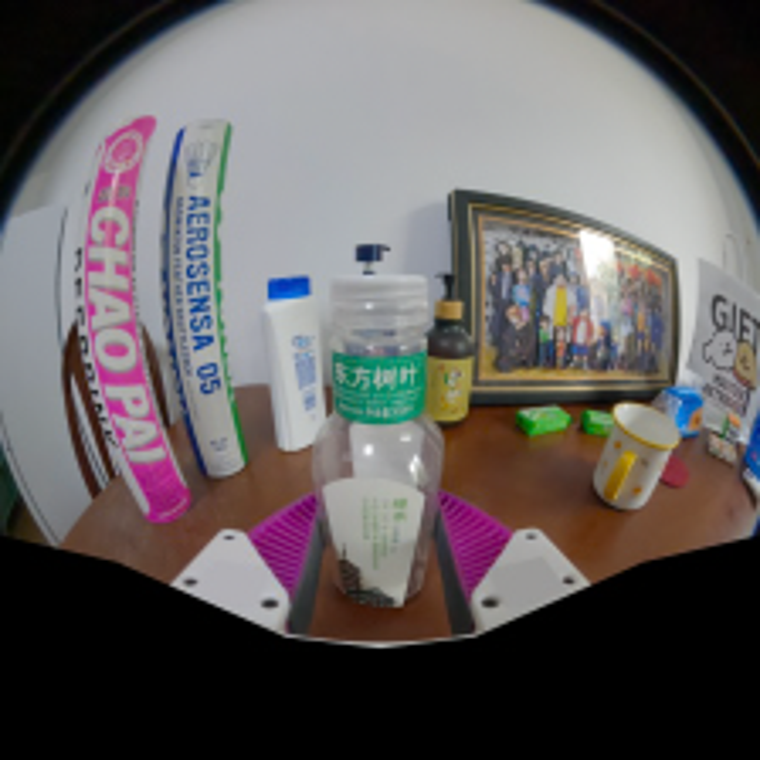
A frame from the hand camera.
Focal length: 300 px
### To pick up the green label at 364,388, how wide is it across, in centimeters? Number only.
3.2

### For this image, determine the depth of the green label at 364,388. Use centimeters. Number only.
10.2

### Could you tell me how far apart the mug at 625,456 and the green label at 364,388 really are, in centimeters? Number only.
24.5

